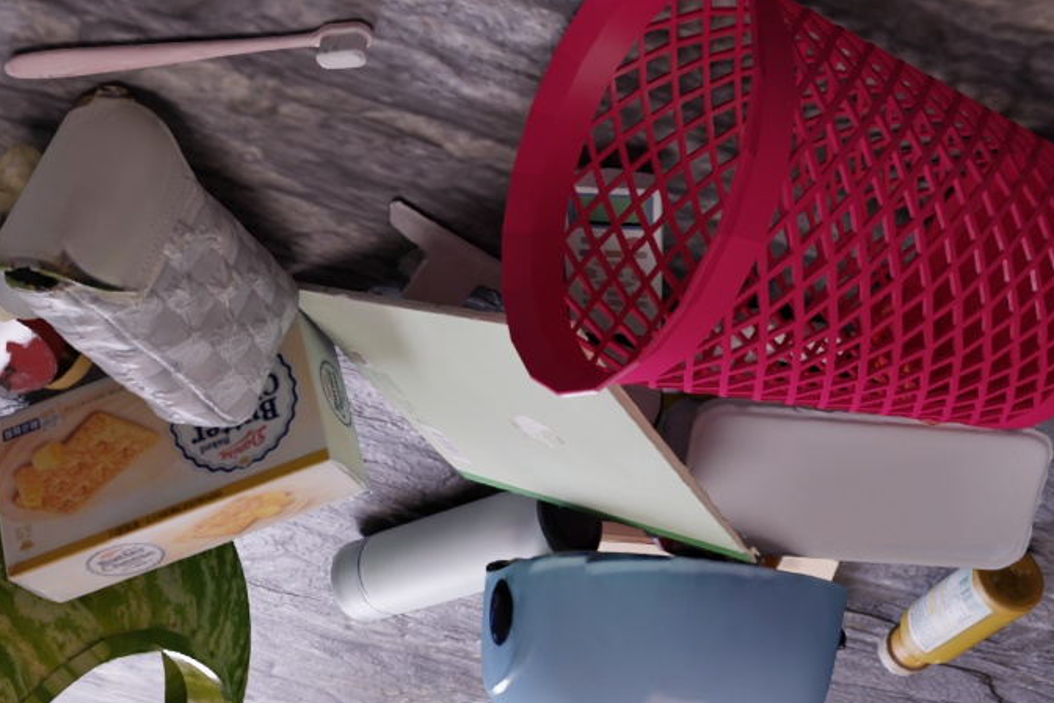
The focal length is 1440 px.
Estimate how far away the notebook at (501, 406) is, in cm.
77.3
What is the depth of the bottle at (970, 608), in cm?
110.3
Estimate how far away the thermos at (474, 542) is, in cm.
106.1
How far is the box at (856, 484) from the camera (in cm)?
84.0
